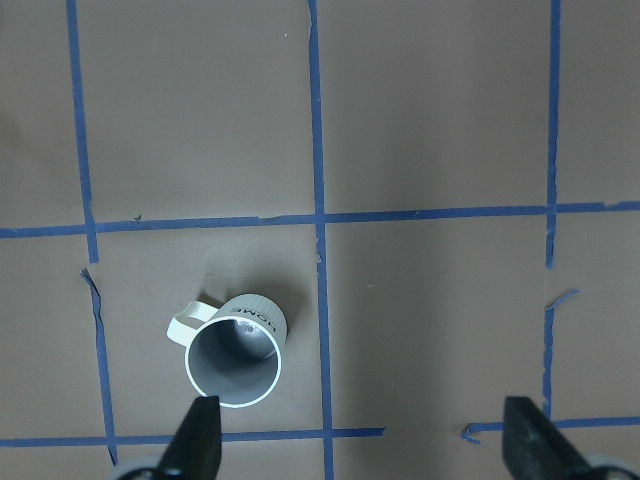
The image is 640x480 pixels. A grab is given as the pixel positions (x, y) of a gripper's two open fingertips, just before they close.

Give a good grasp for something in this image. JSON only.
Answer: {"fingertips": [[186, 334], [283, 373]]}

